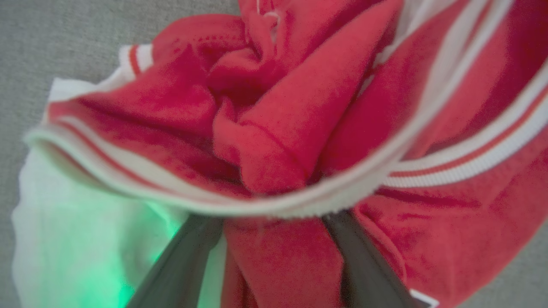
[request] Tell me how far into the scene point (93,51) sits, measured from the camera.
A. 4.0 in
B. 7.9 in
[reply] A
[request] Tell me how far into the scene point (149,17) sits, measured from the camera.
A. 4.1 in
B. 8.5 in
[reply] A
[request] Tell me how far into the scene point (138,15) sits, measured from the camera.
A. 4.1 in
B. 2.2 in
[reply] A
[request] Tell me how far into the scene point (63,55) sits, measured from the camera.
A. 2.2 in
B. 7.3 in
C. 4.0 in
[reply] C
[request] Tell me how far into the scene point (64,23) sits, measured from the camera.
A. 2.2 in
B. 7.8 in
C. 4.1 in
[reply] C
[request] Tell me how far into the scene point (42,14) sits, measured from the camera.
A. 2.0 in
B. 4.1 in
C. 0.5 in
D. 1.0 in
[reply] B
